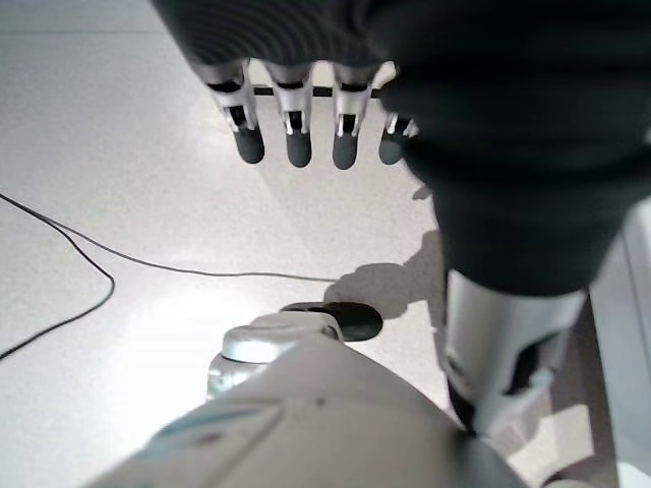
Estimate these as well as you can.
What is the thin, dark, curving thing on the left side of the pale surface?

It looks like a thin black cable or wire.

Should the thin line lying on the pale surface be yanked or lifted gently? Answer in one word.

Gently

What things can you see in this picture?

I can see a robotic hand with dark-tipped fingers, a thin dark cable and a pale speckled surface.

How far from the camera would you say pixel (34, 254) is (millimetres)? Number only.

664

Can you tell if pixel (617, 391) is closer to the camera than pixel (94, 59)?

Yep

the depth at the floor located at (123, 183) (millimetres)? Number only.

691

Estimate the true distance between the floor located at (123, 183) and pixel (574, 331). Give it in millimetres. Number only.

953

